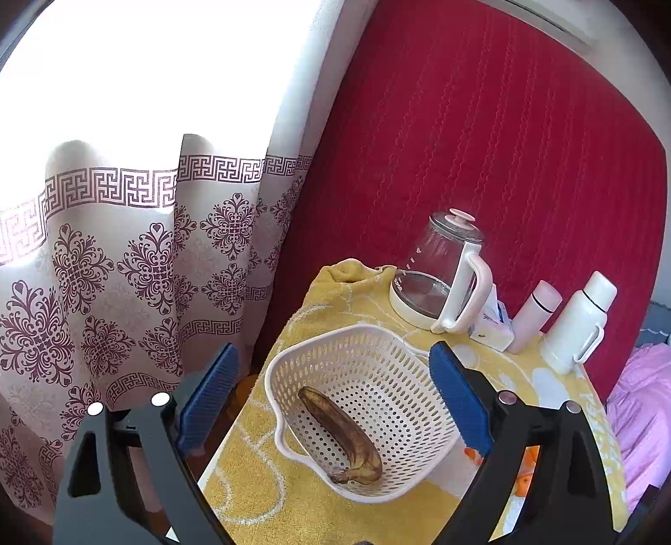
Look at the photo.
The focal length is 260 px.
Of the surface at (166,102) and the surface at (267,139), is the latter farther from the camera? Format: JSON

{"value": true}

Of the surface at (471,374) and the surface at (124,260), is the latter farther from the camera? Format: JSON

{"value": true}

how far away is the surface at (340,239) from the camera in this shot
Answer in millimeters. Format: JSON

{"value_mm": 911}

